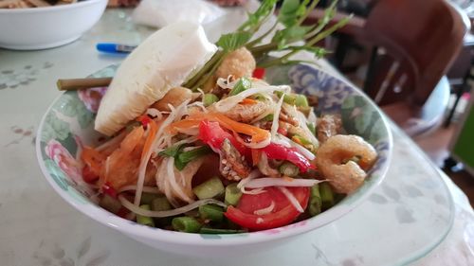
dist the sliced tomato at x=264, y=202 to the blue pen at x=114, y=48 (cm)	30.1
estimated depth of the shredded carrot at x=225, y=123 (cm)	37.0
more distant: the sliced tomato at x=264, y=202 or the blue pen at x=114, y=48	blue pen
